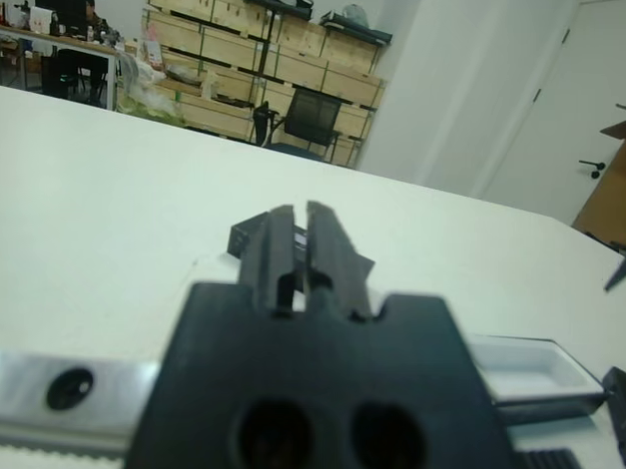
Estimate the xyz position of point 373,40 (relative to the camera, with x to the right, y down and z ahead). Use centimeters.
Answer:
(50.1, -160.2, 244.5)

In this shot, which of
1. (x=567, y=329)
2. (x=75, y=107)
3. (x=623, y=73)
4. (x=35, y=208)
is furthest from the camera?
(x=623, y=73)

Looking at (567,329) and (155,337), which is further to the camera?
(567,329)

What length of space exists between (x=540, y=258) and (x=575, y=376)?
1.126ft

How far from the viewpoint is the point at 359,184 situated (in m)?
0.583

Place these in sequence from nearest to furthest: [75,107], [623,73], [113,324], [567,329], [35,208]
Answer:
[113,324] → [35,208] → [567,329] → [75,107] → [623,73]

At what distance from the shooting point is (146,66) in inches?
78.91

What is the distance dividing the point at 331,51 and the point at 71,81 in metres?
2.705

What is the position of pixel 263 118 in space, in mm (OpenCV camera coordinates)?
(-365, -850, 2130)

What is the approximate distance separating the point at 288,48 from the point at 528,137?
2.099 m

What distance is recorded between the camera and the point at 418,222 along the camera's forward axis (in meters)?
0.469

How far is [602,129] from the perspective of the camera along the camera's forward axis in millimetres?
1917

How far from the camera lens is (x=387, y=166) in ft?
8.591

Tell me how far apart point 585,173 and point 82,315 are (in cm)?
265.8

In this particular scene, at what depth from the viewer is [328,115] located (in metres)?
2.227

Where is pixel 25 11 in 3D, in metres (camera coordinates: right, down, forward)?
(-2.393, -1.866, 2.197)

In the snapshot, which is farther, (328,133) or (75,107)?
(328,133)

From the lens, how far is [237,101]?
2464 mm

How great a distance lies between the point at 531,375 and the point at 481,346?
50mm

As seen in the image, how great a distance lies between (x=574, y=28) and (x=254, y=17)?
2472 mm

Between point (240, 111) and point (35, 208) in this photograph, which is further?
point (240, 111)

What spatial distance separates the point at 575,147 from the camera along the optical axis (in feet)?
6.761

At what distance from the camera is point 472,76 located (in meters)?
2.359
